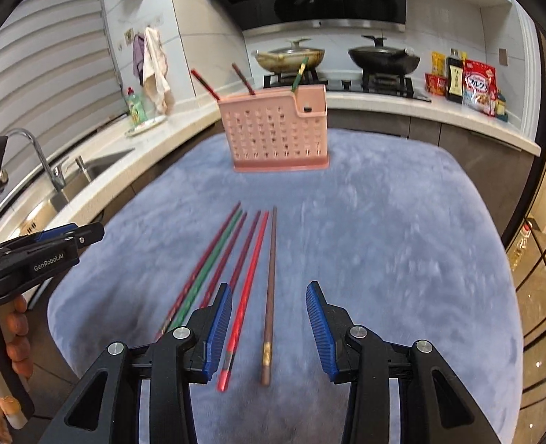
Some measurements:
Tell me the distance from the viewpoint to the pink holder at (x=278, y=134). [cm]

Somewhere near 37.1 cm.

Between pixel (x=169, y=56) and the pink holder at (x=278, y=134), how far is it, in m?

Roughly 0.780 m.

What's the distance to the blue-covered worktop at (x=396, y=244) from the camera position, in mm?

Approximately 252 mm.

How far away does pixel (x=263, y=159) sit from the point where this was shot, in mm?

411 mm.

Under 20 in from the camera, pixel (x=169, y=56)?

No

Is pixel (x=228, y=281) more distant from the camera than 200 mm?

Yes

